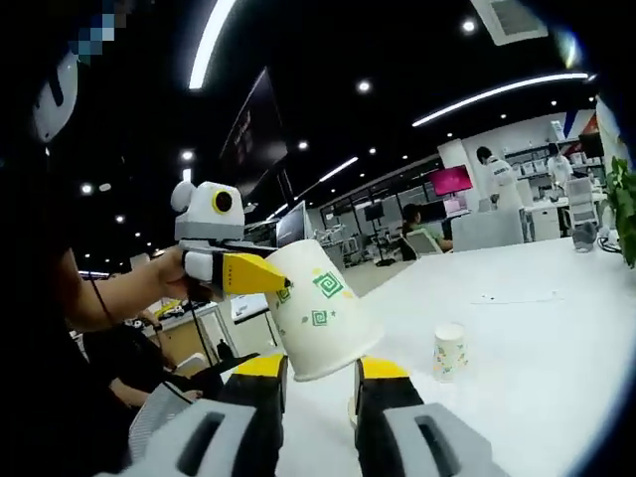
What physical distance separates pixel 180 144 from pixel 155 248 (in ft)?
14.891

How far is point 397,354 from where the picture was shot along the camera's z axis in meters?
0.386

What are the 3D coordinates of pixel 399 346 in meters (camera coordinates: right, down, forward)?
(0.180, 0.198, 0.411)

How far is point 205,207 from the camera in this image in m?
0.193

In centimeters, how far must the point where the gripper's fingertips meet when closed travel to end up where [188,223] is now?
17.7

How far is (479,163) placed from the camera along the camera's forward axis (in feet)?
11.643

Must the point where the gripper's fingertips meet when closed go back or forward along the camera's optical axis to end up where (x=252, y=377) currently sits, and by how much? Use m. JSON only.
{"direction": "back", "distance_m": 0.048}

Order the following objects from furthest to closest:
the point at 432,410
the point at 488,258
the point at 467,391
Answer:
the point at 488,258
the point at 467,391
the point at 432,410

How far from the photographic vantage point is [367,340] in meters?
0.115

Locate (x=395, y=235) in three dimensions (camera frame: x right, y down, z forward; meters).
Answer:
(1.985, -0.580, 5.196)

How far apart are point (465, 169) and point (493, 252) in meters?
2.353

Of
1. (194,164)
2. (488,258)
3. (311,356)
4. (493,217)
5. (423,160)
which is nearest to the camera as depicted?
(311,356)

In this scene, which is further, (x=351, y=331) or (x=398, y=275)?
(x=398, y=275)

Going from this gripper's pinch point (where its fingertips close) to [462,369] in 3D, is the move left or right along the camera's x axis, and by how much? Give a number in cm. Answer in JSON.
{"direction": "right", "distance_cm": 22.0}

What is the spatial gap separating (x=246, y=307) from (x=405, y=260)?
14.696 ft

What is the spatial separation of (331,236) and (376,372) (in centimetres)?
568.9

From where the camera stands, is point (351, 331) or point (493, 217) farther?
point (493, 217)

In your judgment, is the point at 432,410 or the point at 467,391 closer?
the point at 432,410

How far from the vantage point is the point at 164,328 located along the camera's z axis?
4.599 ft

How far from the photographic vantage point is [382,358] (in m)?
0.394

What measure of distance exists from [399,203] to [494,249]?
15.925ft

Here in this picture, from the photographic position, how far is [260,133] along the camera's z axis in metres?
0.534

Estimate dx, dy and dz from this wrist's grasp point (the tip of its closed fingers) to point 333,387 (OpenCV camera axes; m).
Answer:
(0.017, 0.194, 0.219)

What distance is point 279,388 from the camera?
7.5cm

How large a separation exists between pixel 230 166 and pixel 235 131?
0.164 m

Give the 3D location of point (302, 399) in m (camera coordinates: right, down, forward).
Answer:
(-0.031, 0.269, 0.328)

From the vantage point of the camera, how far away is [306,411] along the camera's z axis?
0.959 feet
